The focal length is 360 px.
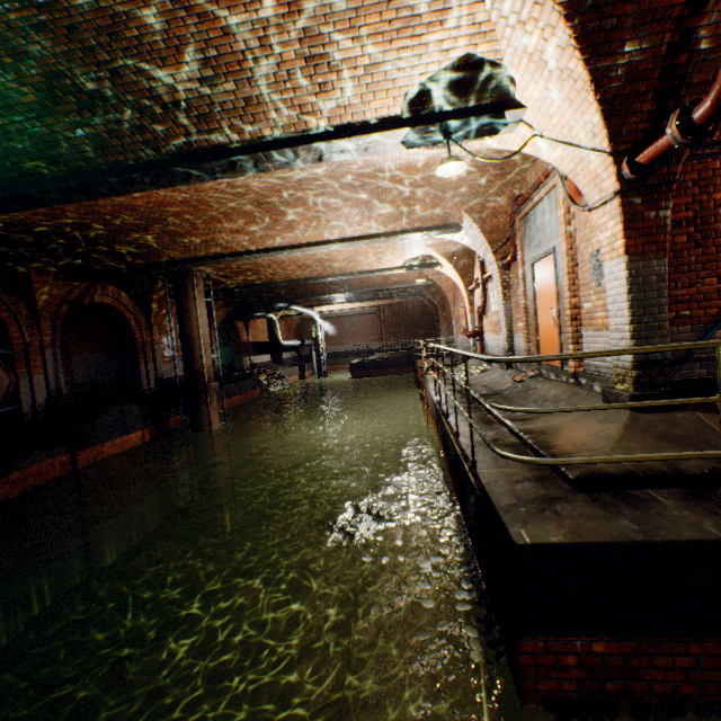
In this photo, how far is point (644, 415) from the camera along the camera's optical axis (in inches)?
167

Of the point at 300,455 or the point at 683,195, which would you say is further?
the point at 300,455

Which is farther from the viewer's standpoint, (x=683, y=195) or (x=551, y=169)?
(x=551, y=169)

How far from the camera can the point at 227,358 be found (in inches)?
1043

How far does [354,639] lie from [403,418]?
19.7 meters

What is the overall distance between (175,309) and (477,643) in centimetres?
1910

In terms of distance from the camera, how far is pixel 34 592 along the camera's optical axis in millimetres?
8680

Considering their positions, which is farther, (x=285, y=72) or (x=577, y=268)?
(x=577, y=268)

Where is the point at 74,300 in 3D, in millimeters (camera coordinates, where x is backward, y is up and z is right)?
(-12031, 2011, -9531)

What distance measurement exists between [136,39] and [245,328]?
75.8 ft

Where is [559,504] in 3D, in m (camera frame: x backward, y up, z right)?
(-3.08, -1.23, 1.70)

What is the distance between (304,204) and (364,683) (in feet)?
32.7

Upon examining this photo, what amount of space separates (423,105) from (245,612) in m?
11.9

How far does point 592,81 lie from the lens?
372 centimetres

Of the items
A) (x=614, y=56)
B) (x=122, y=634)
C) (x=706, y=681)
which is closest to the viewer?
(x=706, y=681)

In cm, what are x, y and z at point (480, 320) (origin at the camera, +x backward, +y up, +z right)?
(-1319, 146, 439)

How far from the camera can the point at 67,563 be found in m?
9.53

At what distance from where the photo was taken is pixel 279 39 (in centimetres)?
371

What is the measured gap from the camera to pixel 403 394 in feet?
90.8

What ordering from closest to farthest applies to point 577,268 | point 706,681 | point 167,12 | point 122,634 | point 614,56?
point 706,681, point 167,12, point 614,56, point 577,268, point 122,634

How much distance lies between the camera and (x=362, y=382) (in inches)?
1103

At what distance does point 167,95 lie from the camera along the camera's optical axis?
4.24m

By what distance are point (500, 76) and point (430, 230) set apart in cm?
538
